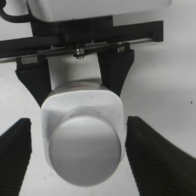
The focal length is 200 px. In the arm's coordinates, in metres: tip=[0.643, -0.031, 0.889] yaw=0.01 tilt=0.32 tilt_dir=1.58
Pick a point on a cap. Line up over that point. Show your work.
Cap: pixel (85, 155)
Going straight down, the gripper lands at: (79, 132)
Offset right in the image ≈ 0.003 m
Offset up in the image ≈ -0.006 m
Image right, in the arm's axes = (cos(yaw), sin(yaw)) = (cos(0.01), sin(0.01)) = (1.000, 0.010)
Image up, in the arm's axes = (-sin(yaw), cos(yaw)) = (-0.010, 1.000)
Move = offset right × image right + offset up × image up = 0.003 × (1.000, 0.010) + (-0.006) × (-0.010, 1.000) = (0.003, -0.006) m
Target = tip + move = (0.643, -0.031) + (0.003, -0.006) = (0.646, -0.037) m
Distance to move = √(0.003² + (-0.006)²) = 0.007 m
Lined up before moving (within 0.02 m)? 0.007 < 0.02, so yes
